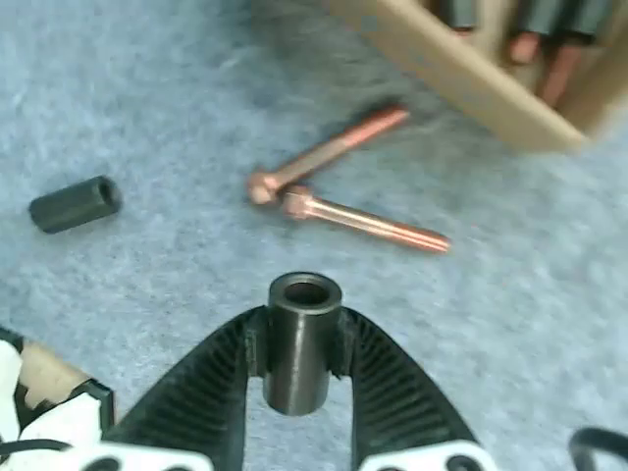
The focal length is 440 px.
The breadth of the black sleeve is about 2.7 cm.
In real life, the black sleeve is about 3.9 cm long.
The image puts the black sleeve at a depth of 11.2 cm.
